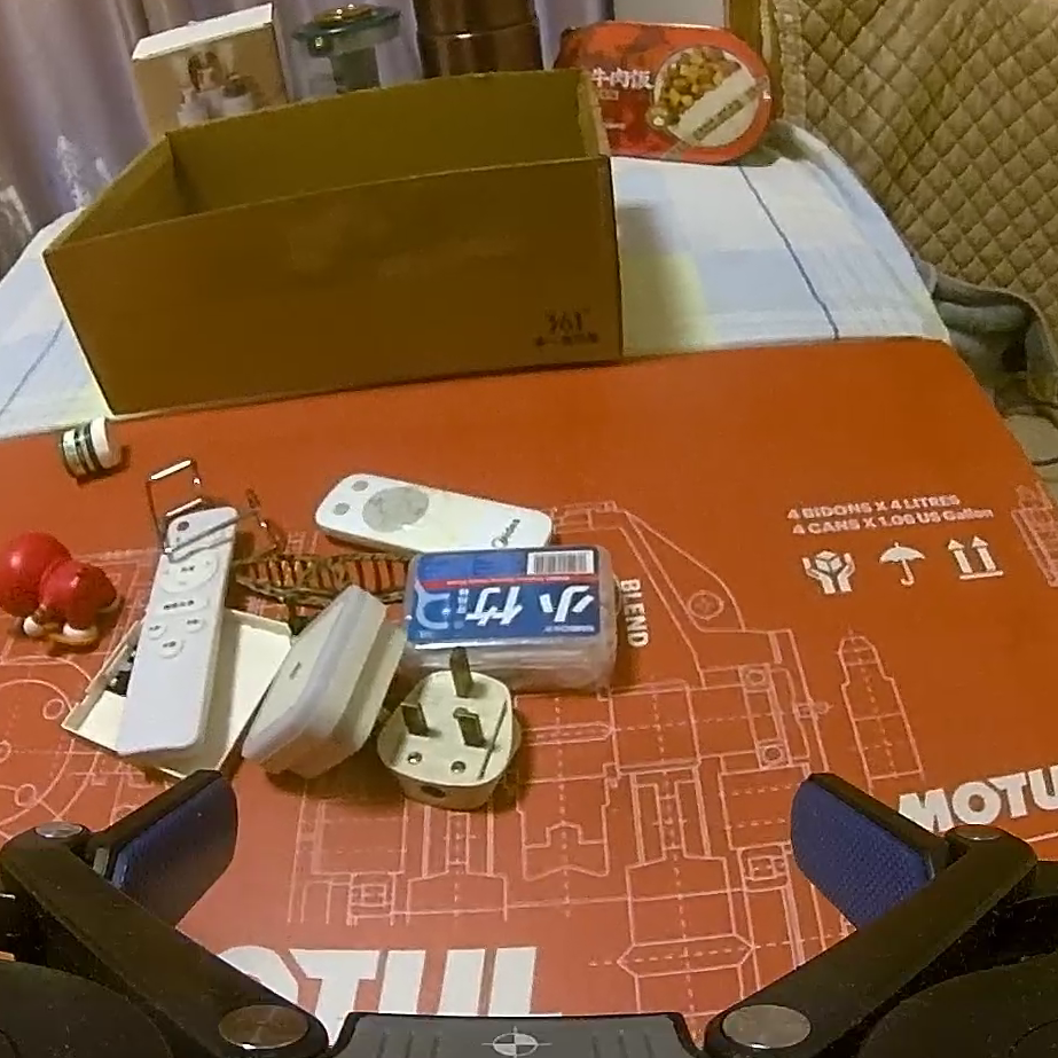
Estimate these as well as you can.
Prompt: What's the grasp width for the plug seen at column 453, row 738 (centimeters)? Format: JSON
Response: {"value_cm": 4.6}

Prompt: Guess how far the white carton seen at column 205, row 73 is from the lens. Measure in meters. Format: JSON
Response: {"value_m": 0.625}

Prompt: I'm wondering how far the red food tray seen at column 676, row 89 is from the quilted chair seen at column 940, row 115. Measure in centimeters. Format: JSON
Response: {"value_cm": 29.9}

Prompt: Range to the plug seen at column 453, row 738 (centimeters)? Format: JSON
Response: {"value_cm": 30.6}

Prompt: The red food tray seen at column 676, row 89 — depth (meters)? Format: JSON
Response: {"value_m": 0.662}

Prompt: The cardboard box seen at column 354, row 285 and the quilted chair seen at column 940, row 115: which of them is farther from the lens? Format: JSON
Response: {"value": "quilted chair"}

